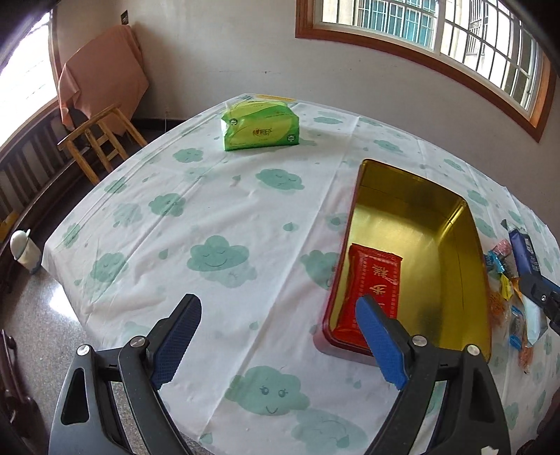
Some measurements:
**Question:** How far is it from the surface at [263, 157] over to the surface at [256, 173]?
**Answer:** 0.044 m

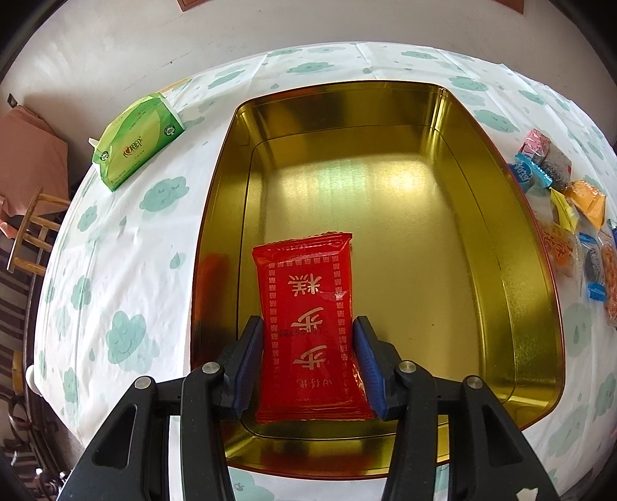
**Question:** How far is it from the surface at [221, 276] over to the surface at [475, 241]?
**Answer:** 0.164 m

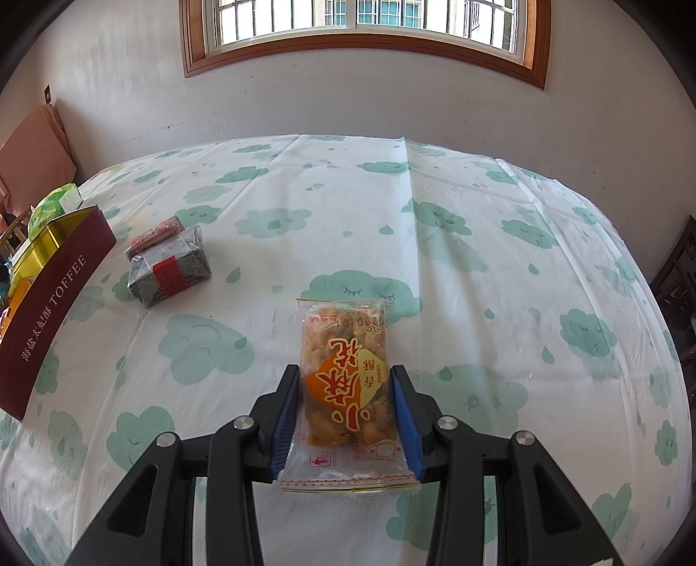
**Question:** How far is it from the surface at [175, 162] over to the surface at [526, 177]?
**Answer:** 0.611 m

